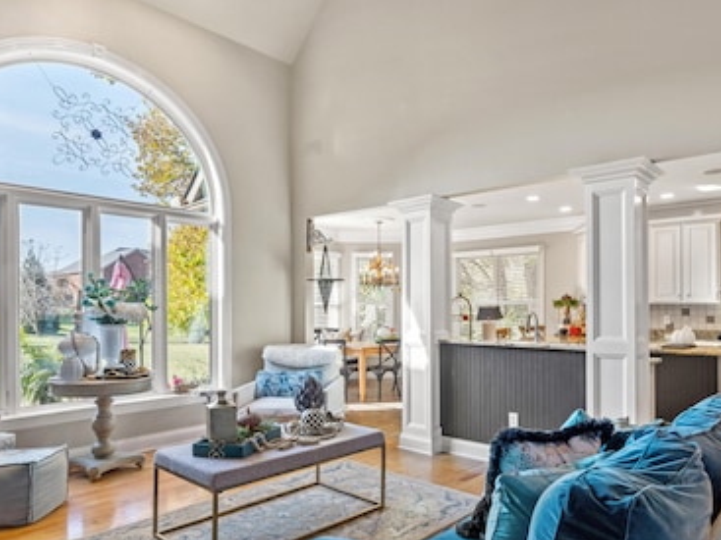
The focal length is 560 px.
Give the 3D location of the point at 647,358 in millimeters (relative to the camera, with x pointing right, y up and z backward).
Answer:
(2018, -623, -3705)

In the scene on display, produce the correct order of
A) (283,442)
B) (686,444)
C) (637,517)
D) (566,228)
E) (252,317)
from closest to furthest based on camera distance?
(637,517) < (686,444) < (283,442) < (252,317) < (566,228)

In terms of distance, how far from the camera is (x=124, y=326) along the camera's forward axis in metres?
4.52

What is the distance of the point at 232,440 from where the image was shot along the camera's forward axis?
291 centimetres

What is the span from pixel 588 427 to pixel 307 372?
12.0 feet

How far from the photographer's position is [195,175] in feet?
18.4

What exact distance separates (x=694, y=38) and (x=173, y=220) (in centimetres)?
444

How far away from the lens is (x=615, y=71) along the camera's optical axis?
12.6 ft

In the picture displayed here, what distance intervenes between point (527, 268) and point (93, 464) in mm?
6368

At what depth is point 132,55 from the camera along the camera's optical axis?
5114 mm

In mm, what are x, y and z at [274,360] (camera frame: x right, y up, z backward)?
(-830, -909, -5548)

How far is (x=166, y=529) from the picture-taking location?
318 centimetres

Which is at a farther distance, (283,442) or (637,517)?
(283,442)

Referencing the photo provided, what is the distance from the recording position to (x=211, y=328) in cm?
562

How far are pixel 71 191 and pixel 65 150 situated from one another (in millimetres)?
332

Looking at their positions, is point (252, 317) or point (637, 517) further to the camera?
point (252, 317)

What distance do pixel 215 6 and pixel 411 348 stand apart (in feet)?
11.9

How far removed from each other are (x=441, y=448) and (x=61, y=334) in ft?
10.8

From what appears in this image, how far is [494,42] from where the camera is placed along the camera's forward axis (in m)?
4.52

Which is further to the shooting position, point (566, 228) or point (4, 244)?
point (566, 228)

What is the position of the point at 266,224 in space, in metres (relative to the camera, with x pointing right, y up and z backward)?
(-0.95, 0.45, -5.94)

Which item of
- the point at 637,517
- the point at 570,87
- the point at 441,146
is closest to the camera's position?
the point at 637,517

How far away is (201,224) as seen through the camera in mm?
5576
